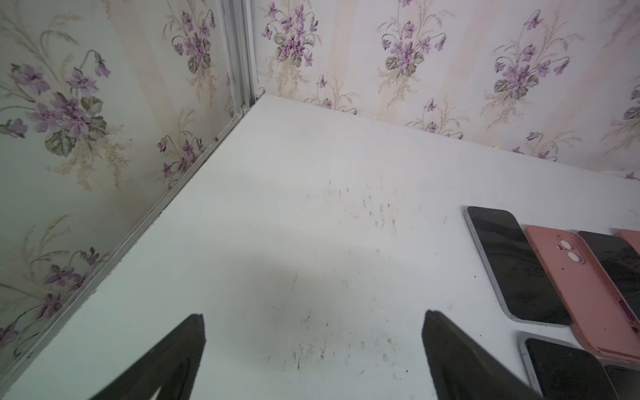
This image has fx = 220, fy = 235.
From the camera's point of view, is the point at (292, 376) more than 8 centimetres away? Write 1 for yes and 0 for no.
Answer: 1
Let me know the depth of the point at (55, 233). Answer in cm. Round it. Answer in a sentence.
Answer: The point at (55, 233) is at a depth of 24 centimetres.
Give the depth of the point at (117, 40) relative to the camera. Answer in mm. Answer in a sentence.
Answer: The point at (117, 40) sits 257 millimetres from the camera.
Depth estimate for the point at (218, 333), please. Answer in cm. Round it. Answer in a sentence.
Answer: The z-distance from the camera to the point at (218, 333) is 21 centimetres.
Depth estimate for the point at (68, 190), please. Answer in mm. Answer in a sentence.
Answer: In this image, the depth of the point at (68, 190) is roughly 242 millimetres.
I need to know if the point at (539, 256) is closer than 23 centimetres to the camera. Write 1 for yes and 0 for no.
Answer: 0
